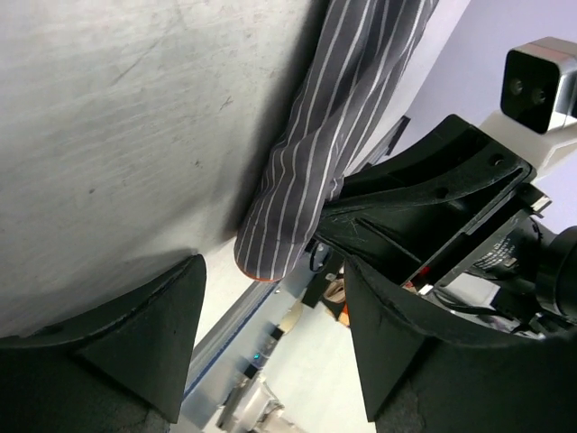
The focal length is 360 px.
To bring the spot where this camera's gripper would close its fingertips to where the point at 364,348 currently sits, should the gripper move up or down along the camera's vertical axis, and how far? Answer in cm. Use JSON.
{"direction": "down", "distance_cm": 2.3}

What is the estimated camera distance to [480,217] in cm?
19.3

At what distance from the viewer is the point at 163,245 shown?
11.9 centimetres

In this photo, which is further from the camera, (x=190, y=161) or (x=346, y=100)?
(x=346, y=100)

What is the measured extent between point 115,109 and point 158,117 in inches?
0.50

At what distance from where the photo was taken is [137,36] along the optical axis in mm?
63

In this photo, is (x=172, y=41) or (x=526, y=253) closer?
(x=172, y=41)

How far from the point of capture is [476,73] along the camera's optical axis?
0.63m

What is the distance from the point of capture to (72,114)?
2.40 inches

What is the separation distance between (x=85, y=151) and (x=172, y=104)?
2.3 centimetres

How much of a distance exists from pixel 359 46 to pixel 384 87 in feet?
0.07

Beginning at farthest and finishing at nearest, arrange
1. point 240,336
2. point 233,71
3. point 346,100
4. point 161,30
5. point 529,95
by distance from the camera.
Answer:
point 240,336
point 529,95
point 346,100
point 233,71
point 161,30

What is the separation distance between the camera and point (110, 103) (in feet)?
0.22

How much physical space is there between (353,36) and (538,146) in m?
0.15

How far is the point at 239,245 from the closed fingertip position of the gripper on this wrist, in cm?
2.1

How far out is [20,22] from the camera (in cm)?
4.7

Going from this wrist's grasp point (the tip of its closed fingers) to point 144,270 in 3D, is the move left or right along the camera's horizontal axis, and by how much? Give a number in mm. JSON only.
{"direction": "left", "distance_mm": 42}

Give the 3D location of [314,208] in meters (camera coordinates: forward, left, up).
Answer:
(0.148, -0.011, 0.005)

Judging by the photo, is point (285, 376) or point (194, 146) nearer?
point (194, 146)

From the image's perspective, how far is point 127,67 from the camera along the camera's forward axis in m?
0.07

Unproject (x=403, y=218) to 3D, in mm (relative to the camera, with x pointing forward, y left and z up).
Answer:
(205, -68, 1)

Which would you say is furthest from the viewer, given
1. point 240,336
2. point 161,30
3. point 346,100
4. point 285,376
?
point 285,376

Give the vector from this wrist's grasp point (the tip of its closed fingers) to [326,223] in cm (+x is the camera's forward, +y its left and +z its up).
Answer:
(5.9, -2.8, 1.6)

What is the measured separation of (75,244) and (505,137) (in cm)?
23.8

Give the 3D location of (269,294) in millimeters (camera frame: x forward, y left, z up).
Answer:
(421, 21, -88)

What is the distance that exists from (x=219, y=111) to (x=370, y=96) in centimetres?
5.9

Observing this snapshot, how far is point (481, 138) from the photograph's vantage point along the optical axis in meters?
0.21
